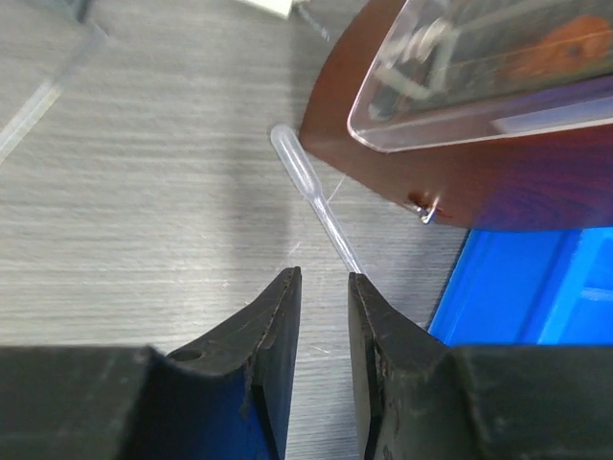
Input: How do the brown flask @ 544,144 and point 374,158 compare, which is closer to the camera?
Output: the brown flask @ 544,144
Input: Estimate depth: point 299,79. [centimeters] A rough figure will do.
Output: about 21 cm
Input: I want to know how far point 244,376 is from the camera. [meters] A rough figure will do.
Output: about 0.06 m
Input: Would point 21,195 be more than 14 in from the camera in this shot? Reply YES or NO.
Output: NO
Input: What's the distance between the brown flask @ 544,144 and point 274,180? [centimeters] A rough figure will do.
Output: about 15 cm
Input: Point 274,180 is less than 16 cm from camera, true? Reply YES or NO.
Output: NO
